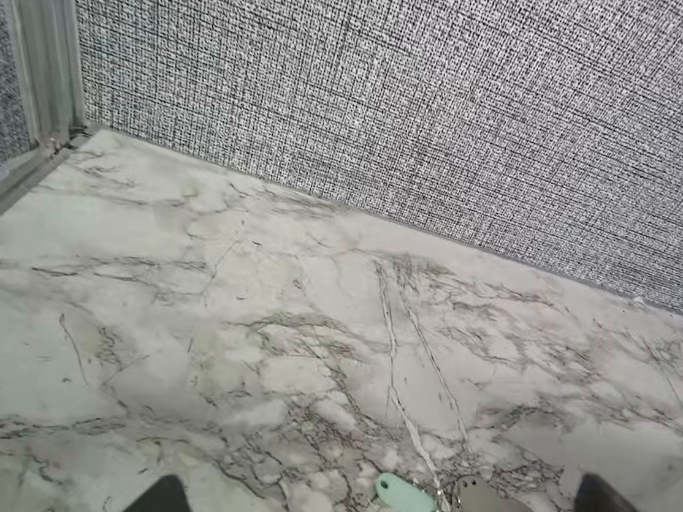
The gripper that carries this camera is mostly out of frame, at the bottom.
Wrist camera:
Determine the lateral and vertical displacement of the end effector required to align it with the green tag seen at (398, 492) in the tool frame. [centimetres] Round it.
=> 2 cm to the right, 18 cm down.
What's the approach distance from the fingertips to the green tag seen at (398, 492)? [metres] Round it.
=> Approximately 0.14 m.
